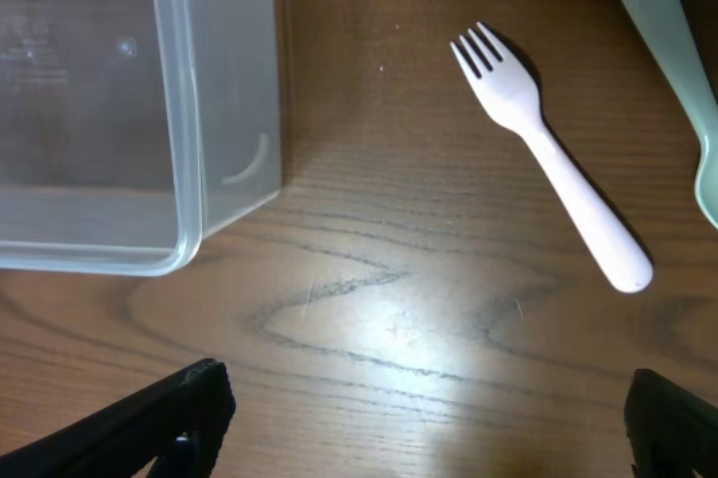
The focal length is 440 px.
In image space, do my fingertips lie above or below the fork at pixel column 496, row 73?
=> The fingertips appear below the fork at pixel column 496, row 73 in the photo.
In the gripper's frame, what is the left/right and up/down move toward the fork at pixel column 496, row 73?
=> Right by 1 inch; up by 2 inches.
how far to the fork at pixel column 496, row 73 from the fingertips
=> 6 inches.
